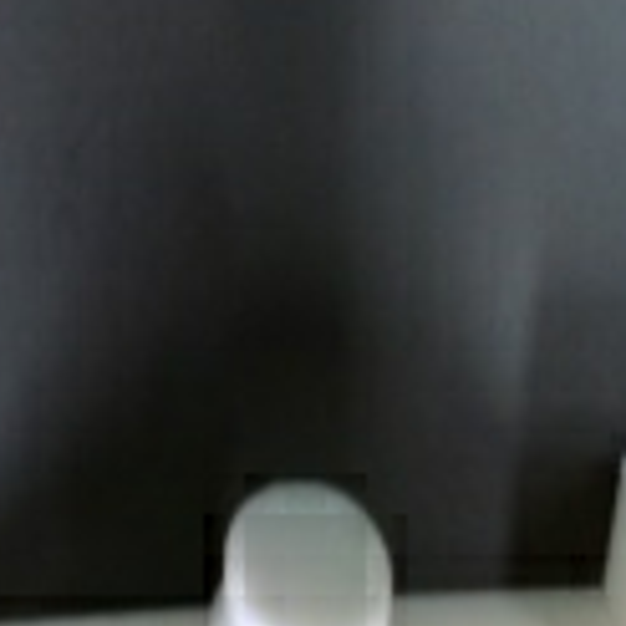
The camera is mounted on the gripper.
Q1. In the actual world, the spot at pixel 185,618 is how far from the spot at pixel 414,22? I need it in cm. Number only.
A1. 6.3

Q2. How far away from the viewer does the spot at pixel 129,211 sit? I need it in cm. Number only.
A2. 11.3

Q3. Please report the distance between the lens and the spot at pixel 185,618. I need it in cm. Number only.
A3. 12.9

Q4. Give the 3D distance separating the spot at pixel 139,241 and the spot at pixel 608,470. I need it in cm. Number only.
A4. 8.2

